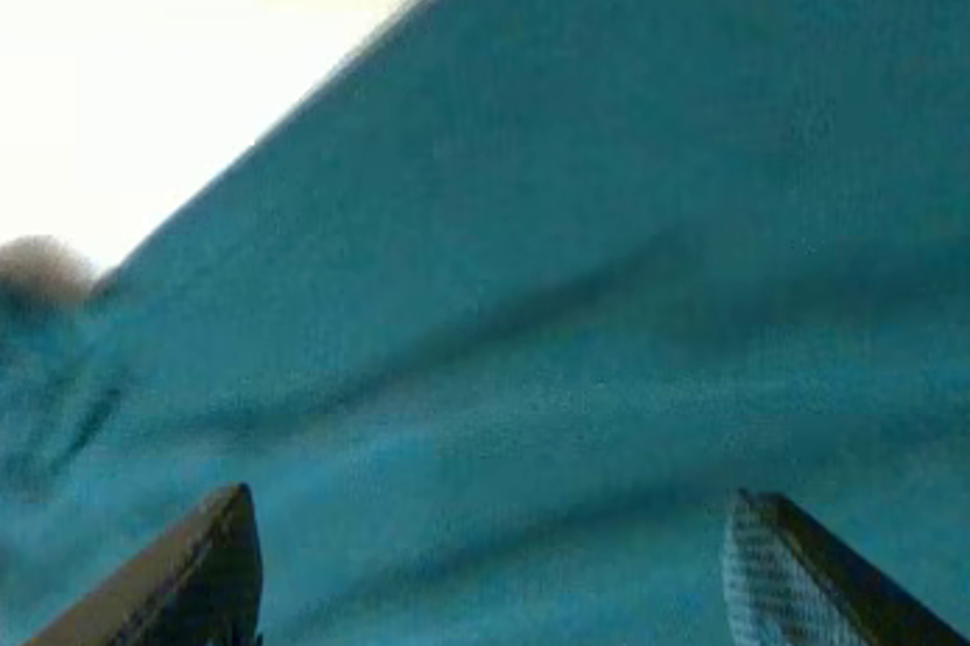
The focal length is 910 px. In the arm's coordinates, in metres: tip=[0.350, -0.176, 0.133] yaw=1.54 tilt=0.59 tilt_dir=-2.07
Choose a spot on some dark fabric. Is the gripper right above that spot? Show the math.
Dark fabric: pixel (853, 191)
Where the gripper would land: (830, 256)
Error right in the image ≈ 0.005 m
Error up in the image ≈ 0.016 m
Image right, in the arm's axes = (cos(yaw), sin(yaw)) = (cos(1.54), sin(1.54)) = (0.031, 1.000)
Image up, in the arm's axes = (-sin(yaw), cos(yaw)) = (-1.000, 0.031)
Move = error right × image right + error up × image up = 0.005 × (0.031, 1.000) + 0.016 × (-1.000, 0.031) = (-0.016, 0.005) m
New position = tip + move = (0.350, -0.176) + (-0.016, 0.005) = (0.334, -0.171) m
Length of the move = √((-0.016)² + 0.005²) = 0.017 m
Lined up (within 0.02 m)? 0.017 < 0.02, so yes
